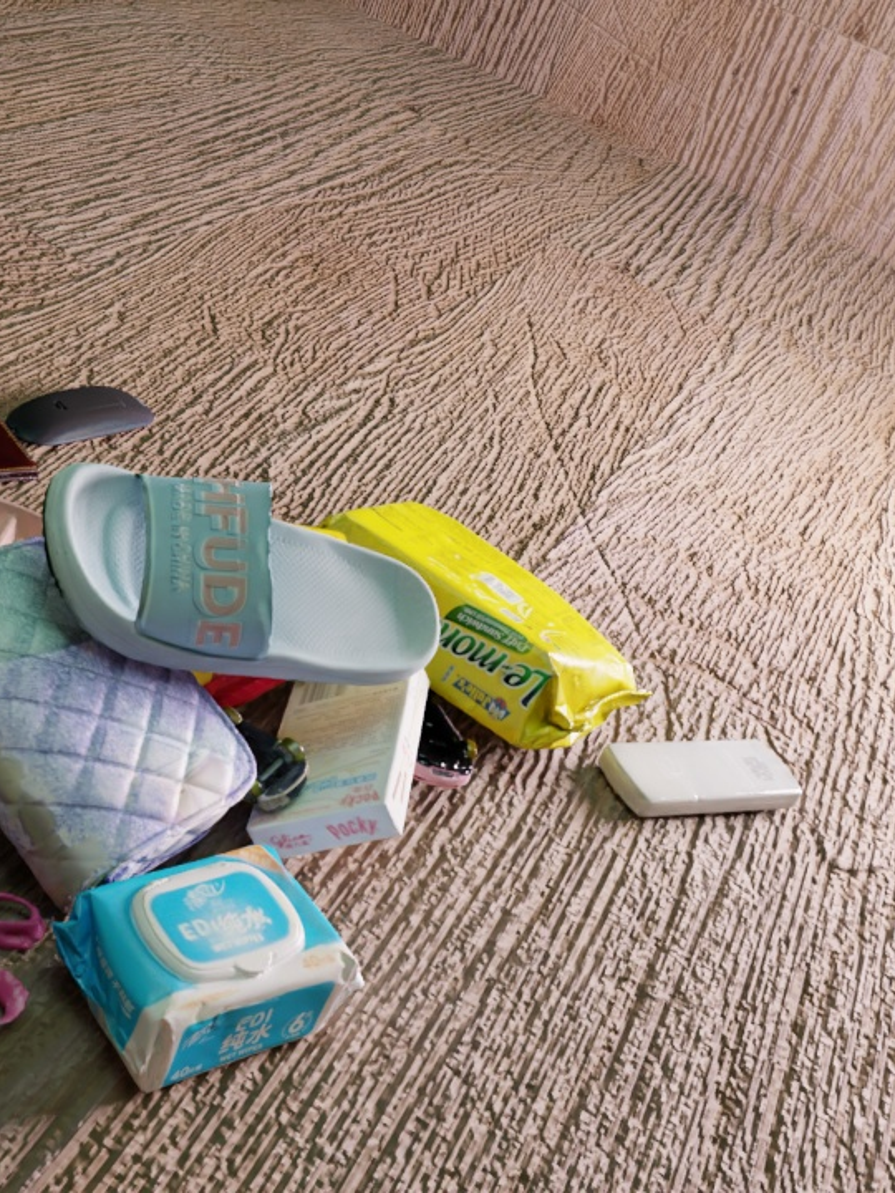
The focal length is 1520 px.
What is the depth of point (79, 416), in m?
1.168
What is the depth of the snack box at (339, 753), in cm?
90.0
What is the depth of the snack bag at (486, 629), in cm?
105.6
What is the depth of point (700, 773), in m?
1.040
